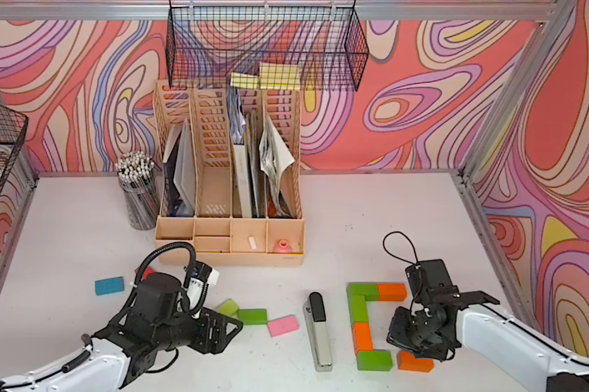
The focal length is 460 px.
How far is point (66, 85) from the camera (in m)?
1.060
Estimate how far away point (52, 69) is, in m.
1.034
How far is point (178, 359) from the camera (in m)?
0.784
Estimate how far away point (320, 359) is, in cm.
87.9
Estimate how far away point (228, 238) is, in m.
1.021
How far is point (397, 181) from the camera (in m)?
1.238
